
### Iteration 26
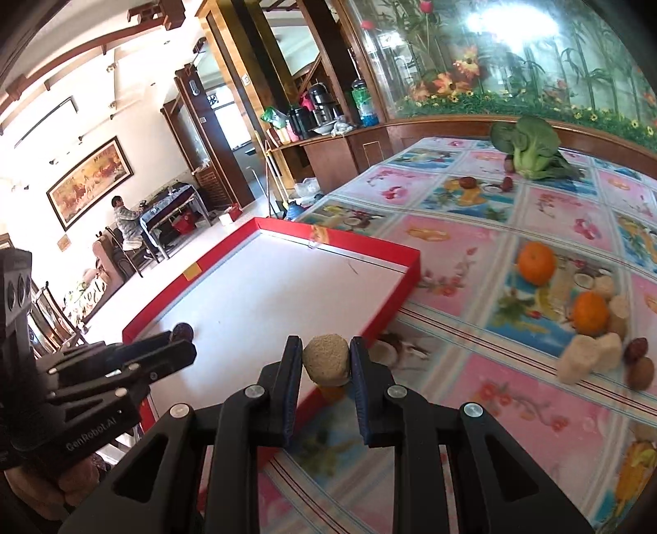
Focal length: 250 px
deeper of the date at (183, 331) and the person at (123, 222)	person
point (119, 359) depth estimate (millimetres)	124

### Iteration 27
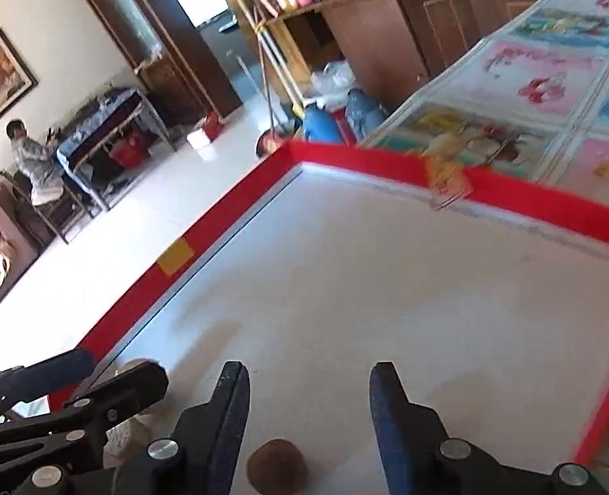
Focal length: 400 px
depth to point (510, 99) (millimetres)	289

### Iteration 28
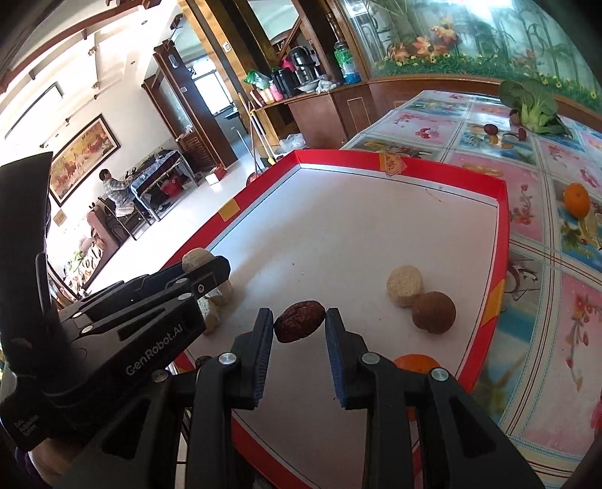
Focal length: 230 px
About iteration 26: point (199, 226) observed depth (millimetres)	3720

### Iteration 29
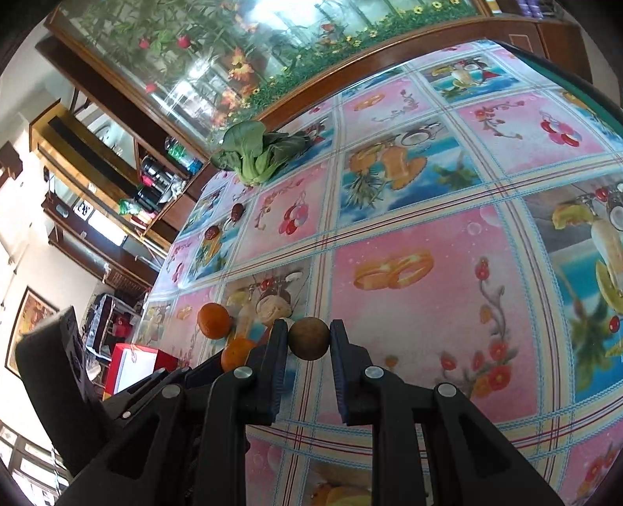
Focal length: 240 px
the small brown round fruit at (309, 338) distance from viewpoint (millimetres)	112
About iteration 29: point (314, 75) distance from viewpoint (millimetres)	942
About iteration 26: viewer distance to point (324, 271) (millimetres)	260
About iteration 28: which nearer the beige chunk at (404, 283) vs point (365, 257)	beige chunk at (404, 283)
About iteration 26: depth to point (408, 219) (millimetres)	299
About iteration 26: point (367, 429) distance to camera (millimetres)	63
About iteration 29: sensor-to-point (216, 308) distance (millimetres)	207
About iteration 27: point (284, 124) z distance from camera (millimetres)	2316
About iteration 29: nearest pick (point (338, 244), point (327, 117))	point (338, 244)
